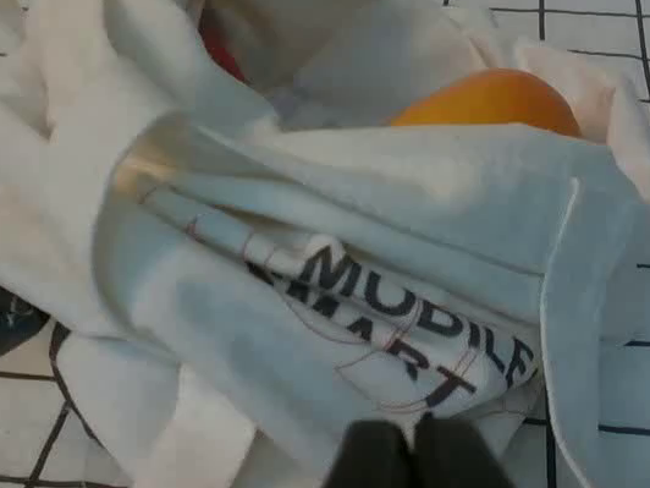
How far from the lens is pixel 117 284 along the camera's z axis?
251 millimetres

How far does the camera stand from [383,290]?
0.872 feet

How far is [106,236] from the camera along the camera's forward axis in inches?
9.95

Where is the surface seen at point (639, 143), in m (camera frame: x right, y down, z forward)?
(0.102, -0.032, 0.355)

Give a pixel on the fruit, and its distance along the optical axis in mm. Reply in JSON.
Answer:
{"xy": [490, 100], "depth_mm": 329}

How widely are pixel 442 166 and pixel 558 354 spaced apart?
60 mm

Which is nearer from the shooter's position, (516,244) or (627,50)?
(516,244)

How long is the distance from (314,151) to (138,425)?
8.0 centimetres

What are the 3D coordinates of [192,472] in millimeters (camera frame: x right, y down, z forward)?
(-31, 54, 264)

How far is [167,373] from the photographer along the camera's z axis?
0.897ft

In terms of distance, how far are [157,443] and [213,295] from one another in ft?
0.139

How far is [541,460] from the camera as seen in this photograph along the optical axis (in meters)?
0.327

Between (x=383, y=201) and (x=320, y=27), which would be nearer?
(x=383, y=201)

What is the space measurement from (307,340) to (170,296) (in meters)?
0.034

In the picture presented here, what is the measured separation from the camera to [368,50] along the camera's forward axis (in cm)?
43.3

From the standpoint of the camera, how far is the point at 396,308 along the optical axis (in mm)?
265

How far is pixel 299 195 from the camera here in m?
0.267

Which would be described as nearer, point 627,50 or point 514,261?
point 514,261
